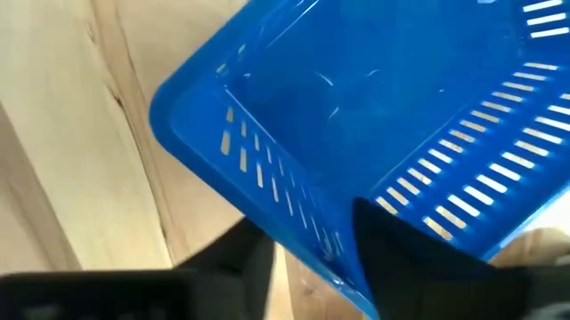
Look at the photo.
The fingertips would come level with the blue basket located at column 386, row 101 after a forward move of 3.7 centimetres.
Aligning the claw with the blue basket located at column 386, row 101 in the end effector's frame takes 3.3 centimetres to the right and 3.5 centimetres up.
